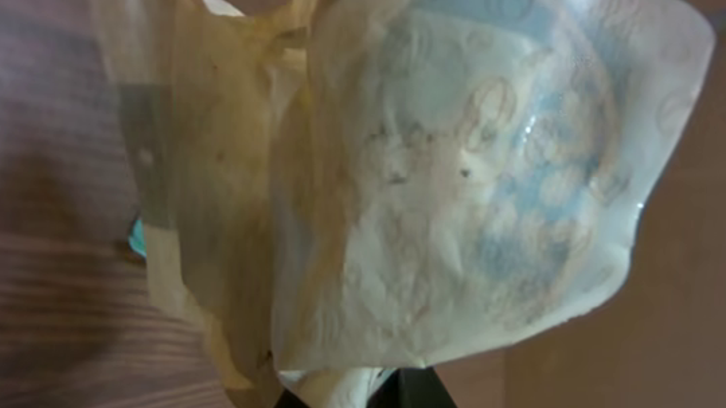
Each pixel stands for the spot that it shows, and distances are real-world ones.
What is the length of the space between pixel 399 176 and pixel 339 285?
19 millimetres

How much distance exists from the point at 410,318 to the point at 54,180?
9.29 inches

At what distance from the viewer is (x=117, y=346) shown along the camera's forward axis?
25.0 cm

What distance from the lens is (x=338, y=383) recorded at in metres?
0.073

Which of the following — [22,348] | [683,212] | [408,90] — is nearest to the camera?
[408,90]

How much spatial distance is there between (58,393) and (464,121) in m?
0.262

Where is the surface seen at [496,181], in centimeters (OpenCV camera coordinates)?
(2.0, -0.3, 6.5)

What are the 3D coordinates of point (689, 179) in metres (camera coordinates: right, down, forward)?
(0.433, -0.033, 0.558)

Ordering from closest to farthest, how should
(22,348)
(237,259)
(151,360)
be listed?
(237,259), (22,348), (151,360)

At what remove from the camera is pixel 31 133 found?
8.86 inches

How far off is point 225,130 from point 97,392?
22.6 centimetres

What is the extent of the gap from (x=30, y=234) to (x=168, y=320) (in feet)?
0.292

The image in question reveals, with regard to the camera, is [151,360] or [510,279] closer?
[510,279]

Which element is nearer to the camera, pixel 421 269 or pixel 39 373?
pixel 421 269

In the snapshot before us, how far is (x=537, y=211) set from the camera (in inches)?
2.63

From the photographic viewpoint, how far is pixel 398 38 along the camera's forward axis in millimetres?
62

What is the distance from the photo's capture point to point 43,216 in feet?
0.746

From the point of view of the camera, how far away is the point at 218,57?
87 millimetres

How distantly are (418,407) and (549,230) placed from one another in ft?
0.111

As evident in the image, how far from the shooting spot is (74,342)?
23.4cm

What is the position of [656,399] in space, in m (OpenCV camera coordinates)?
(0.385, 0.256, 0.552)

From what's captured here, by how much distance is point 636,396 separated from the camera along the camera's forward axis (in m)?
0.564

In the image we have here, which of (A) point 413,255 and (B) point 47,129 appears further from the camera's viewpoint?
(B) point 47,129
